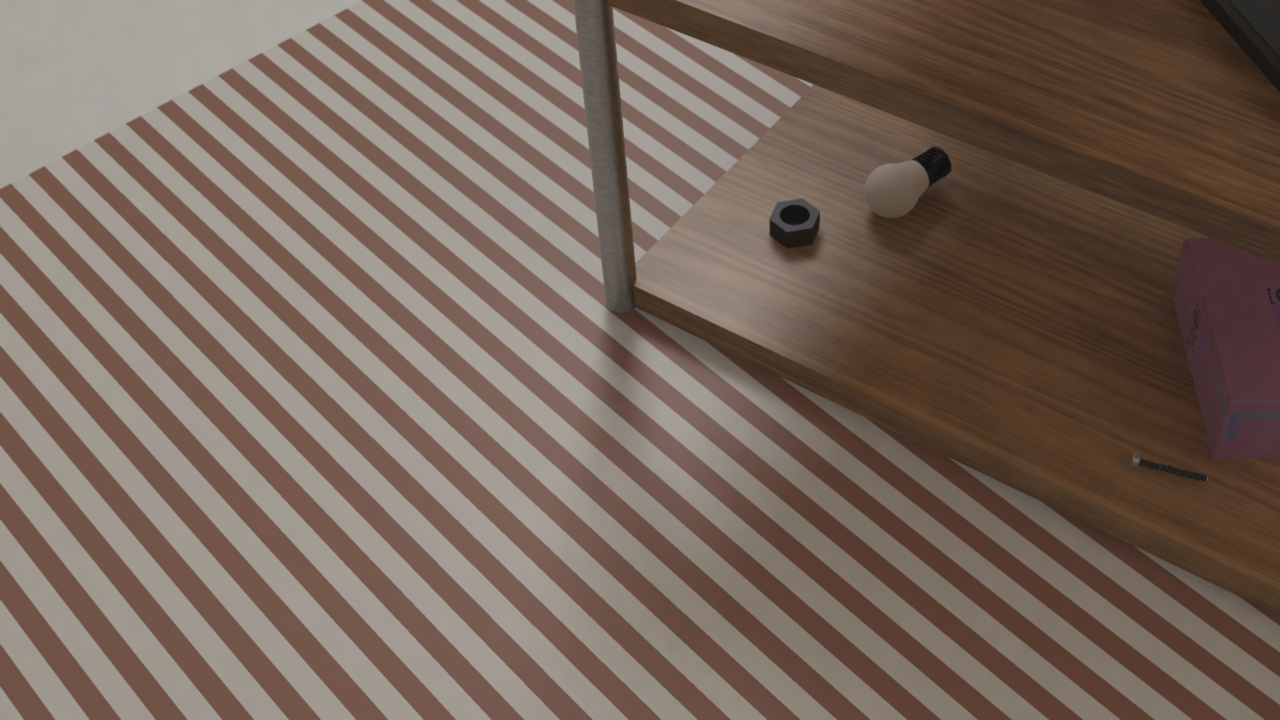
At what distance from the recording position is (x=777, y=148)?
0.65 m

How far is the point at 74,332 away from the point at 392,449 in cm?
13.8

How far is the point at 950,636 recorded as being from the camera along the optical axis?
1.685ft

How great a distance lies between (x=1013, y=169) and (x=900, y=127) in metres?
0.05

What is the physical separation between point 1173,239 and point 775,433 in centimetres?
16.2

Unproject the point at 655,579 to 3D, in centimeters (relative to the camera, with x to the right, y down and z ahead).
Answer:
(0.5, 6.9, 53.4)

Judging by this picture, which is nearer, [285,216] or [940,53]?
[940,53]

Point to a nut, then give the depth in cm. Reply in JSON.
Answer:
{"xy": [794, 214], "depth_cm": 61.9}

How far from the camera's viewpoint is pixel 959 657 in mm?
509

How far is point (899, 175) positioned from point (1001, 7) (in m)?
0.13

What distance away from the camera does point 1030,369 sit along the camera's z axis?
0.57m

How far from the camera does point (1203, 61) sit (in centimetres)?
46.4

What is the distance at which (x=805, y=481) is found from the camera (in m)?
0.56

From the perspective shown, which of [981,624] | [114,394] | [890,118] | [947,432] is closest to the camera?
[981,624]

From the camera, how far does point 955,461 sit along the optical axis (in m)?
0.56

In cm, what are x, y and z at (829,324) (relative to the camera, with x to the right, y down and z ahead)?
(6.5, -1.2, 58.6)

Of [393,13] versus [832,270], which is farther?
[393,13]

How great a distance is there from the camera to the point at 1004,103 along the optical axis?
45.7 centimetres
